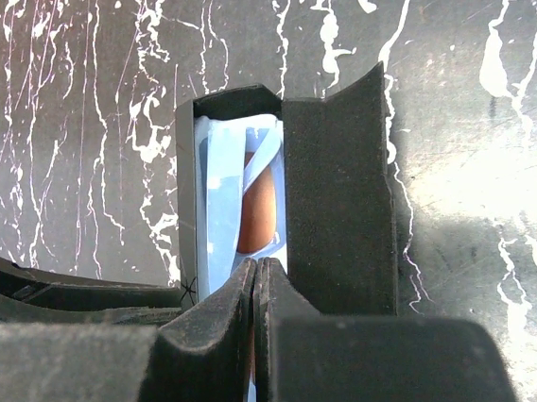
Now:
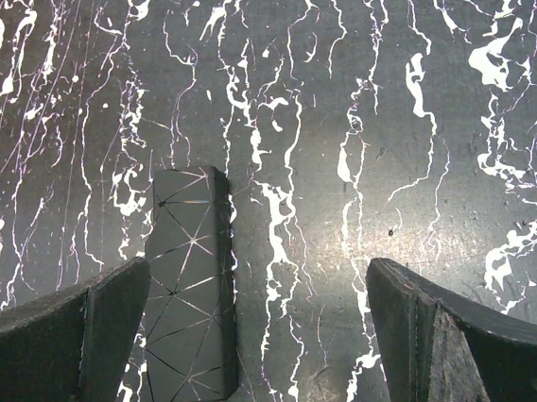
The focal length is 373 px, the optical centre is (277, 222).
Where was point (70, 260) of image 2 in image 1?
[88, 222]
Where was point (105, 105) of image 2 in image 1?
[117, 3]
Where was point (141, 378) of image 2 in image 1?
hidden
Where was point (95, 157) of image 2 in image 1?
[108, 81]
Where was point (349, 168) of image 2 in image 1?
[506, 69]
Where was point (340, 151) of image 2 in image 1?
[489, 37]
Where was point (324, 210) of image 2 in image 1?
[451, 153]
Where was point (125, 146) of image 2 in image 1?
[143, 62]
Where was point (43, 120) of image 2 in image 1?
[52, 35]
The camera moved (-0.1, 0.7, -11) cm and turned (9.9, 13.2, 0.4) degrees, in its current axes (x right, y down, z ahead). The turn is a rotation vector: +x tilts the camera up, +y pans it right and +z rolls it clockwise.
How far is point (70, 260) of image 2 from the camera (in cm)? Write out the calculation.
Same point in image 1: (88, 222)
Lens distortion: small
Without the rotation = (88, 222) rotated by (-9.9, -13.2, -0.4) degrees = (-41, 295)
Disparity in x = -41 - 70 = -111 px
Pixels from centre = -41 - 277 = -318 px
Depth = (focal length * move right - pixels from centre * move ahead) / disparity = (373 * (-0.1) - (-318) * (-11)) / (-111) = (-37.3 - 3498) / (-111) = -3535.3 / (-111) = 31.8 cm
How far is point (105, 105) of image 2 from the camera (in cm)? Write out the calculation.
Same point in image 1: (117, 3)
Lens distortion: small
Without the rotation = (117, 3) rotated by (-9.9, -13.2, -0.4) degrees = (21, 62)
Disparity in x = 21 - 105 = -84 px
Pixels from centre = 21 - 277 = -256 px
Depth = (focal length * move right - pixels from centre * move ahead) / disparity = (373 * (-0.1) - (-256) * (-11)) / (-84) = (-37.3 - 2816) / (-84) = -2853.3 / (-84) = 34.0 cm
